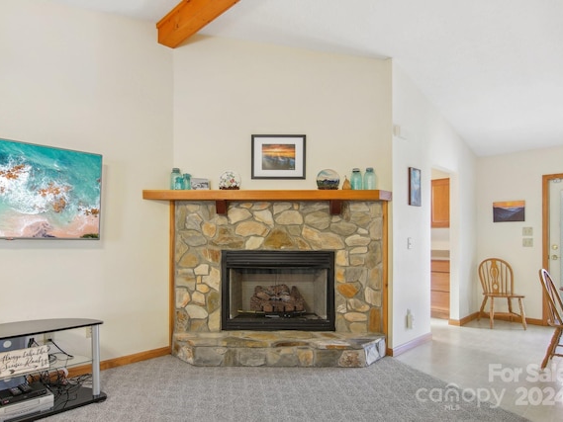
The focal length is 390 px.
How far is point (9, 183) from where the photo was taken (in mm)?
2584

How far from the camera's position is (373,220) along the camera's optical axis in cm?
354

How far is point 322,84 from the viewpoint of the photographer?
3.64 meters

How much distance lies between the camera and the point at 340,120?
361 cm

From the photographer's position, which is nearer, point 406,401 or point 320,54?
point 406,401

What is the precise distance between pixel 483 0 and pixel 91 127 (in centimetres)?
299

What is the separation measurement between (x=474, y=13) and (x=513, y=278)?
373cm

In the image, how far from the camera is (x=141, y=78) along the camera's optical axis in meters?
3.39

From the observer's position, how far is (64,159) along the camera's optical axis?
9.31 ft

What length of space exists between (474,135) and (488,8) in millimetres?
2557

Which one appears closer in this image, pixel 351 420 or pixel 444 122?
pixel 351 420

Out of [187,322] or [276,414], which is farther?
[187,322]

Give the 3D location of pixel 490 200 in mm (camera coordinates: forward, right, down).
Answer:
(5456, 2898, -151)

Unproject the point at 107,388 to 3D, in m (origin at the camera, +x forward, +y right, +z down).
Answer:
(2.71, -1.23, 1.25)

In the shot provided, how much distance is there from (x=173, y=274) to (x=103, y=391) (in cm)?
115

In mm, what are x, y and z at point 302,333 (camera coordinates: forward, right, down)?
(3399, 180, 1072)

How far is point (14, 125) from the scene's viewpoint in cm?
269

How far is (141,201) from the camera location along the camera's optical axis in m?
3.38

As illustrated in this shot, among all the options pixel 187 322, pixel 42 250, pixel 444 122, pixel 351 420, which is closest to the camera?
pixel 351 420

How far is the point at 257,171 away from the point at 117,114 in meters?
1.29

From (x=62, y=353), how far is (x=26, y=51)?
2195 mm

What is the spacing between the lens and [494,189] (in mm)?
5429

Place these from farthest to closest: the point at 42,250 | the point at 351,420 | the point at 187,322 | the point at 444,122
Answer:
1. the point at 444,122
2. the point at 187,322
3. the point at 42,250
4. the point at 351,420
